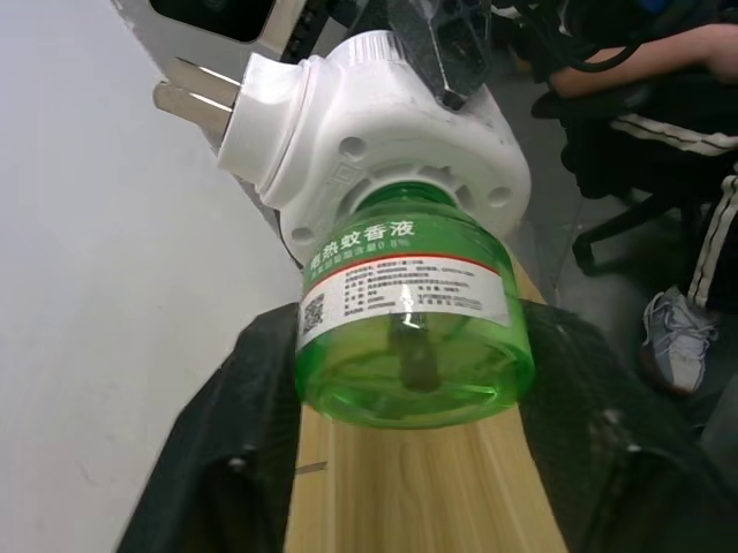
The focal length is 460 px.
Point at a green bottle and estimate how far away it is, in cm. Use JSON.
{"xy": [442, 363], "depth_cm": 6.9}
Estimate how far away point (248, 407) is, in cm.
6.2
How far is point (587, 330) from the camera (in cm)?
7.4
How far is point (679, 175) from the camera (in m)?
0.879
